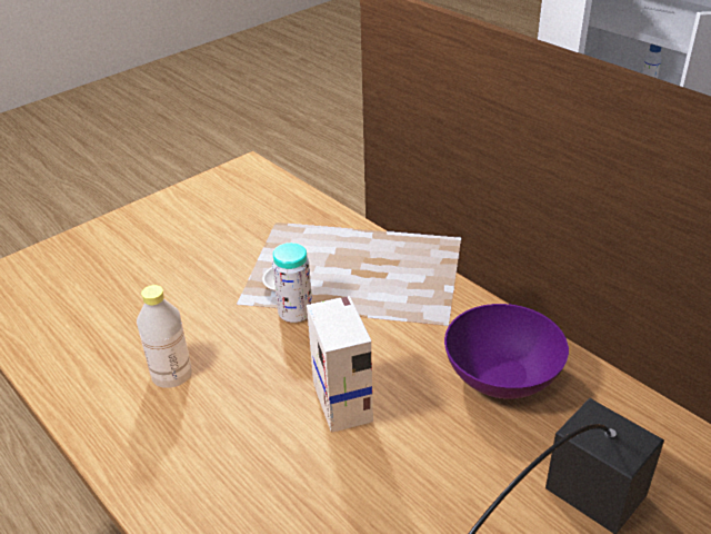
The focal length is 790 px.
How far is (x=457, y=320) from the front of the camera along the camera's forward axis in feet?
4.05

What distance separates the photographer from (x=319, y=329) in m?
1.08

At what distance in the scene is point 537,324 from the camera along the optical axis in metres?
1.24

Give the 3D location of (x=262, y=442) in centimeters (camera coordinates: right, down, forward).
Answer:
(-13.3, 25.2, 113.5)

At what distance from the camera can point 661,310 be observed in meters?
1.57

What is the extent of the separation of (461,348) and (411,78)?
2.679 ft

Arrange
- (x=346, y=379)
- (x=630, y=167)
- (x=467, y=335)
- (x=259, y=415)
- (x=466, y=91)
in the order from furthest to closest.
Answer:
(x=466, y=91) > (x=630, y=167) > (x=467, y=335) > (x=259, y=415) > (x=346, y=379)

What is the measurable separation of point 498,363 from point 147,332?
1.772 feet

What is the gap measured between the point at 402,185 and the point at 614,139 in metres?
0.66

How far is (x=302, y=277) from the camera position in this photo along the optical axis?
4.205 ft

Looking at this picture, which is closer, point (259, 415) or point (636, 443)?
point (636, 443)

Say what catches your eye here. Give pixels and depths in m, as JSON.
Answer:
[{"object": "bottle", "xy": [163, 339], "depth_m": 1.167}, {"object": "bowl", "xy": [506, 349], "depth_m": 1.262}, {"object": "jar", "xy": [292, 282], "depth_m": 1.278}, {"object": "box", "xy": [341, 363], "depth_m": 1.068}]

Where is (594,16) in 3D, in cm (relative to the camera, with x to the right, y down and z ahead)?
(63.0, -65.9, 207.6)

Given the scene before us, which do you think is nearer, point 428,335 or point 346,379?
point 346,379

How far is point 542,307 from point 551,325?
618mm

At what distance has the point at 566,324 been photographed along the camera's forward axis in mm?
1791

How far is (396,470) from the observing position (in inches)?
42.89

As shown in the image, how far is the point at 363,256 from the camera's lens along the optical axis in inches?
58.32
